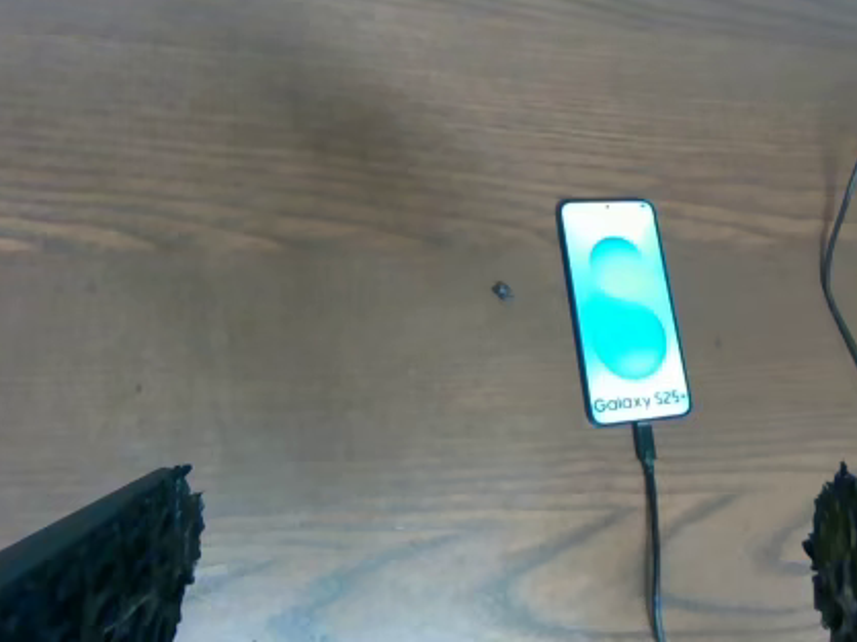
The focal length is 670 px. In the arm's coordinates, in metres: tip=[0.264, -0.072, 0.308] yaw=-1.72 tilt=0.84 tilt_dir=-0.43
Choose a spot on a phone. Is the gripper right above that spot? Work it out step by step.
Phone: at (618, 284)
Going straight down, the gripper lands at: (343, 511)
Offset right in the image ≈ 0.175 m
Offset up in the image ≈ 0.153 m
Image right, in the arm's axes = (cos(yaw), sin(yaw)) = (cos(-1.72), sin(-1.72)) = (-0.149, -0.989)
Image up, in the arm's axes = (-sin(yaw), cos(yaw)) = (0.989, -0.149)
Move = offset right · image right + offset up · image up = 0.175 · (-0.149, -0.989) + 0.153 · (0.989, -0.149) = (0.125, -0.196) m
Target = tip + move = (0.264, -0.072) + (0.125, -0.196) = (0.389, -0.268) m
Distance to move = √(0.125² + (-0.196)²) = 0.232 m
Lined up (within 0.02 m)? 0.232 ≥ 0.02, so no
